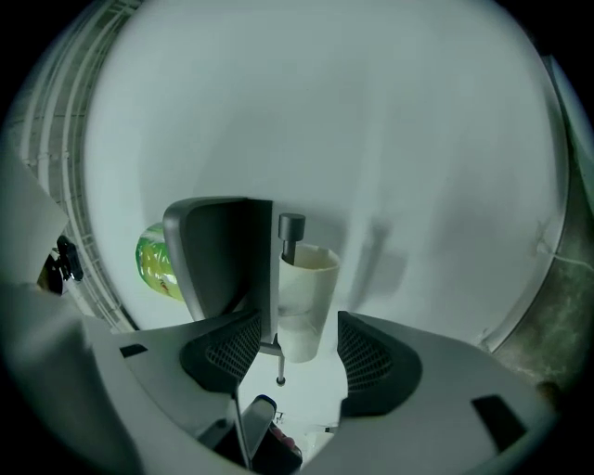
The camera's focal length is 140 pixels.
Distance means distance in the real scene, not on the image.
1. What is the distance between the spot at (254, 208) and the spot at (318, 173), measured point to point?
7.6 cm
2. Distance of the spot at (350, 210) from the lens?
13.2 cm
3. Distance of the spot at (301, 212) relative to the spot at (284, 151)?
6.3 cm
